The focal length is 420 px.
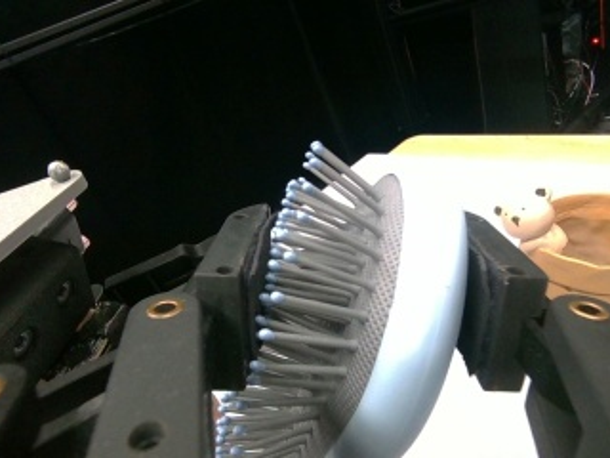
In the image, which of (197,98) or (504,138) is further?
(197,98)

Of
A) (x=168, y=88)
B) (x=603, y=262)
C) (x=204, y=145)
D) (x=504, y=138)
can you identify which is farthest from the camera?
(x=204, y=145)

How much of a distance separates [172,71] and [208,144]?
0.208 m

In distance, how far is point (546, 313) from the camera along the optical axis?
2.77 inches

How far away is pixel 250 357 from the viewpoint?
0.082m

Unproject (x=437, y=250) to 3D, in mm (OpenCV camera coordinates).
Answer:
(25, 4, 78)

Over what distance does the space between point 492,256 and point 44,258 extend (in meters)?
0.130

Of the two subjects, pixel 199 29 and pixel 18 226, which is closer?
pixel 18 226

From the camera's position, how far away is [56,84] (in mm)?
939

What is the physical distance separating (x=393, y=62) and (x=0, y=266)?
4.825 feet

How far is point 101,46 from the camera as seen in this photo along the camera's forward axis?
0.969 m

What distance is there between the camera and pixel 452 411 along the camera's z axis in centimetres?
25.0

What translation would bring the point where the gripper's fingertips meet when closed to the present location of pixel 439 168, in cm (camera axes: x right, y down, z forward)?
(15.5, -8.1, 39.9)

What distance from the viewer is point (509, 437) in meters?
0.224

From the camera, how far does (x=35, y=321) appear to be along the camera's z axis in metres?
0.124

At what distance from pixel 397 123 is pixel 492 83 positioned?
0.361 m

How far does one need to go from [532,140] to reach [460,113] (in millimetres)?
1008

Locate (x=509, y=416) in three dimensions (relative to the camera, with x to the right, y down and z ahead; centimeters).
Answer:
(11.8, 10.8, 23.3)

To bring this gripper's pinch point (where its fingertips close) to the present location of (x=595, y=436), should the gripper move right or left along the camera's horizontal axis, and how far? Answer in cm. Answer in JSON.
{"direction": "right", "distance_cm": 2.3}

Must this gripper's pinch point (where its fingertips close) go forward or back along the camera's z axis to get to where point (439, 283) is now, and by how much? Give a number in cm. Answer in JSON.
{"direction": "back", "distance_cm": 3.6}

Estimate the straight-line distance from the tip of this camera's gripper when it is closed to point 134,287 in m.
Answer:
0.091

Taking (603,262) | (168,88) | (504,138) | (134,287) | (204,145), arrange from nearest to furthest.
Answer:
(134,287)
(603,262)
(504,138)
(168,88)
(204,145)

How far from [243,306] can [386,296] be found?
0.027 m

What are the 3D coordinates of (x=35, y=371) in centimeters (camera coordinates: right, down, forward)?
(-8.0, 4.2, 12.5)

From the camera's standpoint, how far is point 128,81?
1.020 metres

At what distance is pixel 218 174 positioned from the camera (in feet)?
4.002

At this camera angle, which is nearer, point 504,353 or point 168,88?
point 504,353
